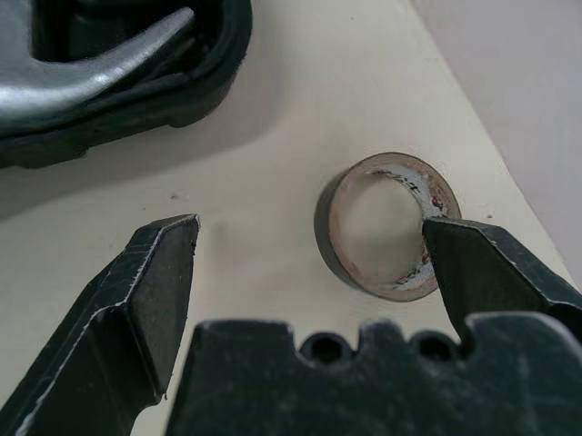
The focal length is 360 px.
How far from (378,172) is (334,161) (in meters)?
0.02

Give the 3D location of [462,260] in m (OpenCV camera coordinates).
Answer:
(0.043, 0.011, 0.087)

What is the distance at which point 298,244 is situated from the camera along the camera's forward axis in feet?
0.41

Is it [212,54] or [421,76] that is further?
[421,76]

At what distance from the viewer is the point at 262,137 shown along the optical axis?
5.02 inches

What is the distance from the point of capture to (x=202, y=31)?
109mm

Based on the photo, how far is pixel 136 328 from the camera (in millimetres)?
61

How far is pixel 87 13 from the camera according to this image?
4.24 inches

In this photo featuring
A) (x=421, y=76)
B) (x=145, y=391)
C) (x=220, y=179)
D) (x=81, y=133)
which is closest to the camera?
(x=145, y=391)

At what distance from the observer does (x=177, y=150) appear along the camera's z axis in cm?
11.9

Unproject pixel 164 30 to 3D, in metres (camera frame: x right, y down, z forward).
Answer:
(-0.035, -0.053, 0.102)

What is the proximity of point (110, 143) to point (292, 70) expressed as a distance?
6.9cm

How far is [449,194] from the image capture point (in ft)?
0.45

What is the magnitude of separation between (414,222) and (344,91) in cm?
5.7

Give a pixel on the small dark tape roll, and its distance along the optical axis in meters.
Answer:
(387, 227), 0.132 meters

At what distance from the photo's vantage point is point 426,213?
0.453 ft

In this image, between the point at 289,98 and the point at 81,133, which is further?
the point at 289,98

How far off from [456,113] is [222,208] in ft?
0.35
